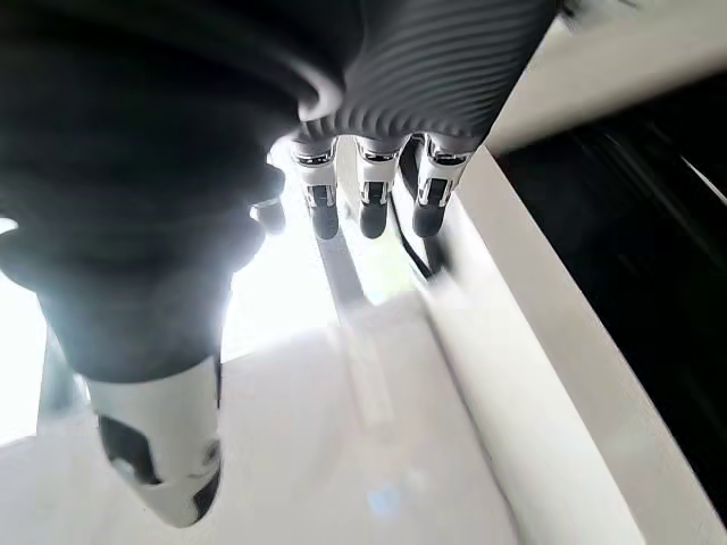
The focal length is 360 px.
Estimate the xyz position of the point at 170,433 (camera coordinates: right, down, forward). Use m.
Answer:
(-0.035, 0.028, 0.071)

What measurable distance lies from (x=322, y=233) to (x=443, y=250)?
326mm

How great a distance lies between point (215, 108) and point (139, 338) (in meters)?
0.039

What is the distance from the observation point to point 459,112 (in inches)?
3.55

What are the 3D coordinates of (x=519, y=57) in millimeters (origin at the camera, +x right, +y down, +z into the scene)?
(37, -50, 76)

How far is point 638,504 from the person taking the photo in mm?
239

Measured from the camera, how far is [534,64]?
1.356 ft

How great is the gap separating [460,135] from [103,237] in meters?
0.091

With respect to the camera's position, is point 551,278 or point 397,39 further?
point 551,278

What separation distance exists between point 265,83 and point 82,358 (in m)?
0.055

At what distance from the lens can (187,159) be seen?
5.4cm

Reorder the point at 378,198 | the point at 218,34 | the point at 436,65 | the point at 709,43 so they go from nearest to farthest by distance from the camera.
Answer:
1. the point at 218,34
2. the point at 436,65
3. the point at 378,198
4. the point at 709,43

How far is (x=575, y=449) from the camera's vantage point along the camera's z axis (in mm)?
302

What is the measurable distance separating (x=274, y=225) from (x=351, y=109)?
142 millimetres

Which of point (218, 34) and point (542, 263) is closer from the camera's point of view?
point (218, 34)

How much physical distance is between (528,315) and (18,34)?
320mm

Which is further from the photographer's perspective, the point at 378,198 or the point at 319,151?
the point at 378,198

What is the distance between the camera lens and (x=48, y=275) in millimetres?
52

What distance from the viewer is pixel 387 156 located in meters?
0.153

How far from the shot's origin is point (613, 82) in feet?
1.265

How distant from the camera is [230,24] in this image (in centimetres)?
4.8

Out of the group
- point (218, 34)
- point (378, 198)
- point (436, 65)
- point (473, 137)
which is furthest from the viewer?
point (378, 198)

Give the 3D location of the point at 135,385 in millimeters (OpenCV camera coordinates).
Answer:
(-37, 17, 63)
